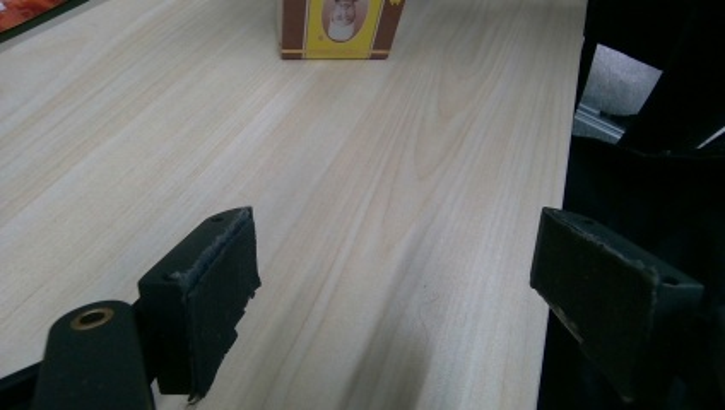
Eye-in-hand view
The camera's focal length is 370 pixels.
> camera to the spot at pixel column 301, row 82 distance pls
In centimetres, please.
The spot at pixel column 301, row 82 sits about 18.5 cm away.
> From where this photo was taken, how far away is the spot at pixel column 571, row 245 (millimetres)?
Looks like 82 mm.
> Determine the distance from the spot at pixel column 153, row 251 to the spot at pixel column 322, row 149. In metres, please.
About 0.078 m, straight-line.
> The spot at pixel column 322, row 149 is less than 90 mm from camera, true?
no
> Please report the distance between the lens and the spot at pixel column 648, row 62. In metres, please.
The camera is 1.288 m from the spot at pixel column 648, row 62.
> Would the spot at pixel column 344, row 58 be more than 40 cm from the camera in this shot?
no
